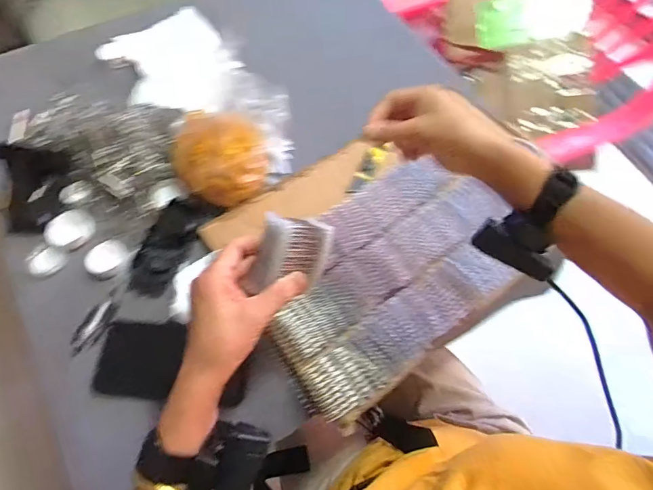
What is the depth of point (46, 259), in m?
0.506
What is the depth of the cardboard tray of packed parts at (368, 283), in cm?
51.2
